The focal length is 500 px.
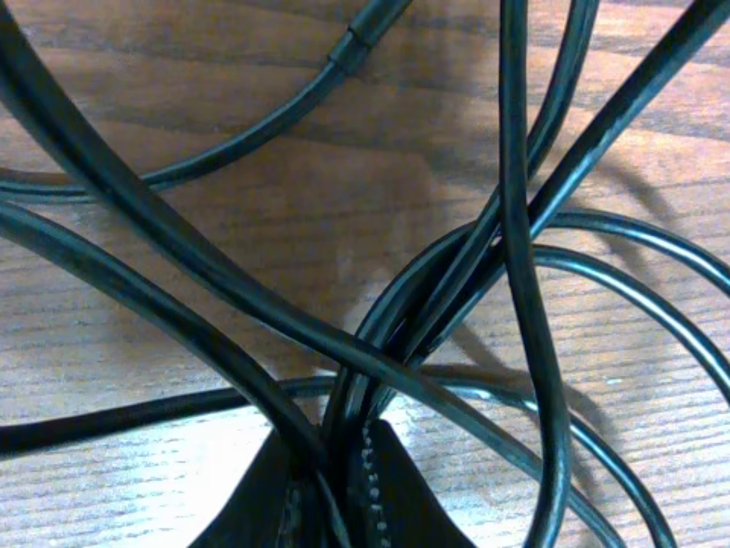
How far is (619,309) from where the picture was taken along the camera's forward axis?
0.443 feet

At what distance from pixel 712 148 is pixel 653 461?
88 millimetres

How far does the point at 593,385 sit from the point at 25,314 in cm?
14.2

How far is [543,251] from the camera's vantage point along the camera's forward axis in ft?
0.401

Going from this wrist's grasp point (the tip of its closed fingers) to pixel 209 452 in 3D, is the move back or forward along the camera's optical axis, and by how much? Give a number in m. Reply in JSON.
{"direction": "forward", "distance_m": 0.022}

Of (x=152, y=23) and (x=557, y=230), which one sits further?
(x=557, y=230)

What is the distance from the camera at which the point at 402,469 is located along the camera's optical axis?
7.3 centimetres

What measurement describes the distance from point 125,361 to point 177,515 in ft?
0.135

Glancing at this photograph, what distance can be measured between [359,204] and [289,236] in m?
0.018

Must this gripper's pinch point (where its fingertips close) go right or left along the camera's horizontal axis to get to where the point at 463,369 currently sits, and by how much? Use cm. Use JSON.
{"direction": "right", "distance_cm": 3.2}

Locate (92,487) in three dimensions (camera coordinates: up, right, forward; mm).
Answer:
(-51, -65, 112)

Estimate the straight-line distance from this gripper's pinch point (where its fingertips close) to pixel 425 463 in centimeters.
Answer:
4.4

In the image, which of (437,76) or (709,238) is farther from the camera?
(709,238)

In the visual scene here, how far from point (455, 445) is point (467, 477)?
10 millimetres

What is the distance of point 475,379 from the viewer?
0.420 ft

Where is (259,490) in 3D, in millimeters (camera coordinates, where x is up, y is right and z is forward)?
(-29, -14, 66)

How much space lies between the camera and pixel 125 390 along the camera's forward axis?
4.36 inches

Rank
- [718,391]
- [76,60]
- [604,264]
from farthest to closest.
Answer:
[718,391], [604,264], [76,60]

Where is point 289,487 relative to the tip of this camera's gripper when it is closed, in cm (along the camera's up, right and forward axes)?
(0.3, -0.4, -2.5)

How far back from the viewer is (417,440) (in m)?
0.129

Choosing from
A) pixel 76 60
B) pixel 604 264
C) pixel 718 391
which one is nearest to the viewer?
pixel 76 60

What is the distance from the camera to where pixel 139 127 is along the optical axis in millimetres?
103

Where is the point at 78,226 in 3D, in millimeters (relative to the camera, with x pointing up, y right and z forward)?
(10, -63, 104)

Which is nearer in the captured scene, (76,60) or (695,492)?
(76,60)

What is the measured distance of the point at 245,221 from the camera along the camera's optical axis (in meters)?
0.111

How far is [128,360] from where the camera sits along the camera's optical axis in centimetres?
11.0

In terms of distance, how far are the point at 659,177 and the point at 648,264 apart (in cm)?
2.3
